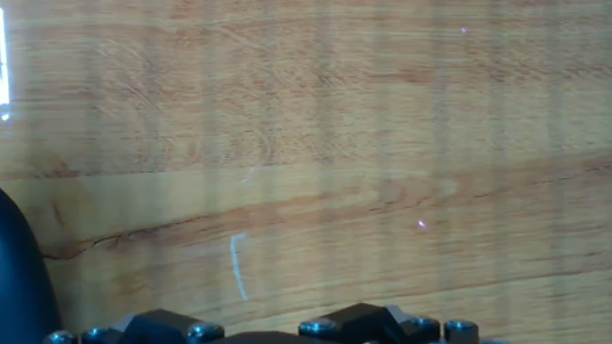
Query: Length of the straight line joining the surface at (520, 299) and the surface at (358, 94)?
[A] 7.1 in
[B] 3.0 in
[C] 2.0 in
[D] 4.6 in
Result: [A] 7.1 in
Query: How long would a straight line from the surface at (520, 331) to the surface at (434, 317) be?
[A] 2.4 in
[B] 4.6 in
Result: [A] 2.4 in
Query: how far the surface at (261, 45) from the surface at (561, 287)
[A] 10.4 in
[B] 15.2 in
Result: [A] 10.4 in
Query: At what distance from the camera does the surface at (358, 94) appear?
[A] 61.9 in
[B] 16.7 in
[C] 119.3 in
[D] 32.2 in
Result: [B] 16.7 in
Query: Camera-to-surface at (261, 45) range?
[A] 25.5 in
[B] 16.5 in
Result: [B] 16.5 in
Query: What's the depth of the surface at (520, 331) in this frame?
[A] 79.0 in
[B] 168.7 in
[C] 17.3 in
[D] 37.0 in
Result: [C] 17.3 in
